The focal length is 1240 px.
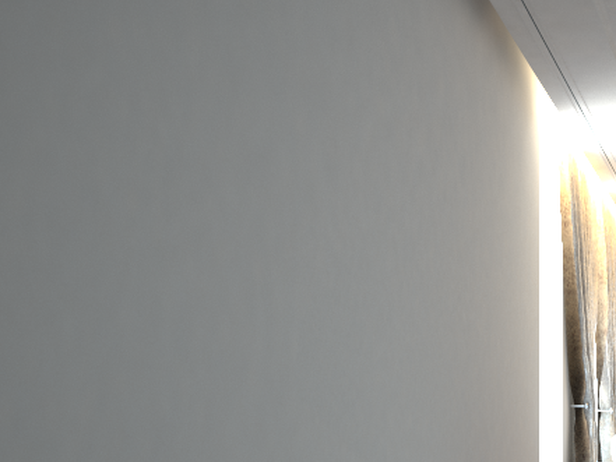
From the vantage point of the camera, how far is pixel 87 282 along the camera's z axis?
3762 millimetres

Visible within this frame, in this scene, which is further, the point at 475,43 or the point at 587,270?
the point at 587,270

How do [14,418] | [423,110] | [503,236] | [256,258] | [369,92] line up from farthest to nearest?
1. [503,236]
2. [423,110]
3. [369,92]
4. [256,258]
5. [14,418]

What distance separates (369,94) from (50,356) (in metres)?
3.30

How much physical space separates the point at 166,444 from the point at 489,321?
528 cm

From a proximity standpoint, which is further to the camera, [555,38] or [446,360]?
[555,38]

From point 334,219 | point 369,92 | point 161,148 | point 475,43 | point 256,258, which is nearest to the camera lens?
point 161,148

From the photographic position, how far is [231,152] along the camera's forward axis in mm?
4794

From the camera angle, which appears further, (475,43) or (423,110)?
(475,43)

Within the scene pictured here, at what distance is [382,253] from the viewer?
21.7 ft

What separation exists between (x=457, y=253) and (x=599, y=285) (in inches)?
275

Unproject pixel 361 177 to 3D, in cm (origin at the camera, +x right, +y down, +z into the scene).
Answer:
(27, -27, 631)

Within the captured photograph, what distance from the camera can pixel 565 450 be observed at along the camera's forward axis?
491 inches

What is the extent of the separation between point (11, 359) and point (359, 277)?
3045 millimetres

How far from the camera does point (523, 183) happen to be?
10628mm

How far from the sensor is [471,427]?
27.8 feet

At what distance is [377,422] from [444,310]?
1.60 metres

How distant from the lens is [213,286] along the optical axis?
4.59 m

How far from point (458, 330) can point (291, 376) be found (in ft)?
10.2

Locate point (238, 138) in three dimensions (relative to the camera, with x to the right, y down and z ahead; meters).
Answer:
(-0.27, -0.36, 4.86)

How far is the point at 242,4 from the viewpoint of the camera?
16.2 ft

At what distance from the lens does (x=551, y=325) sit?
1257 cm

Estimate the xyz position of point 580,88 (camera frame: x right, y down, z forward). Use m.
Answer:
(2.31, -1.21, 10.44)
